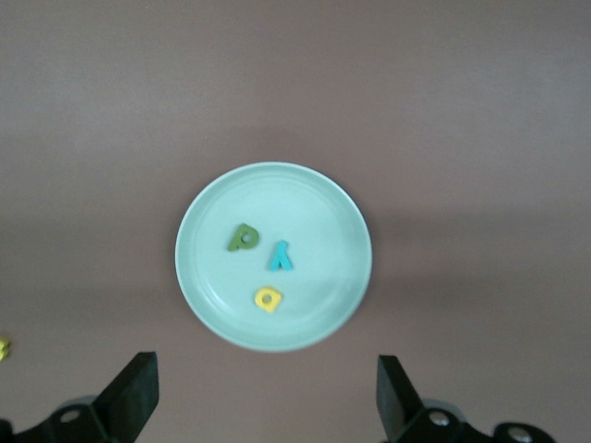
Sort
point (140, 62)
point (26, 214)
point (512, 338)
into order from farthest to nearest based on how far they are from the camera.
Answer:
point (512, 338)
point (26, 214)
point (140, 62)

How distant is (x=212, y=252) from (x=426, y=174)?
239 millimetres

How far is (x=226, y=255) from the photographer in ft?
1.302

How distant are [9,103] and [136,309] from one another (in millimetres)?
246

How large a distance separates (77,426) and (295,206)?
30.3 cm

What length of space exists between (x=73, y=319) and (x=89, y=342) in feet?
0.104

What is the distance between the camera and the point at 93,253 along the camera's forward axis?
1.316 ft

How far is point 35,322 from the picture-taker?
414 millimetres

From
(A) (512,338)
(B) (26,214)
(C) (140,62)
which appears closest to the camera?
(C) (140,62)

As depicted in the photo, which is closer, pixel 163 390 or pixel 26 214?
pixel 26 214

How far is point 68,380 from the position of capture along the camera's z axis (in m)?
0.427

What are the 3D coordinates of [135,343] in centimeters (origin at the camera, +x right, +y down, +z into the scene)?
(-18.1, 13.9, 42.0)

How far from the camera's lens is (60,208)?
392 millimetres

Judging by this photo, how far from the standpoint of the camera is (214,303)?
40.1 centimetres

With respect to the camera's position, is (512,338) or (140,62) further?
(512,338)

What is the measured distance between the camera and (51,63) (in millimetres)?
366

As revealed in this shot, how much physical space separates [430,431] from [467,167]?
34.5cm

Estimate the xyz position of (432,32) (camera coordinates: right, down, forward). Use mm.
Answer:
(135, -186, 367)

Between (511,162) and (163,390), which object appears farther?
(163,390)

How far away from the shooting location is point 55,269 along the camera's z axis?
40.4 cm

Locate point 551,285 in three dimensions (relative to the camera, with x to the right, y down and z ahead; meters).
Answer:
(0.288, 0.072, 0.415)

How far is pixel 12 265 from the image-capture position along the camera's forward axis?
402 millimetres

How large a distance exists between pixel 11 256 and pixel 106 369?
16.2cm
